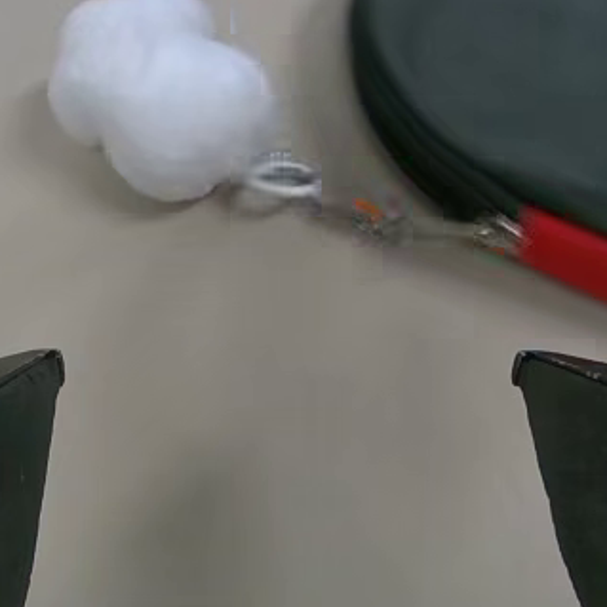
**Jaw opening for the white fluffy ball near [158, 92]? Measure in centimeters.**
Close to 4.0 centimeters.

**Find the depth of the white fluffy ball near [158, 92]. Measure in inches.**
Around 6.8 inches.

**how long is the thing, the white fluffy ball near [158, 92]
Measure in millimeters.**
Maybe 57 millimeters.

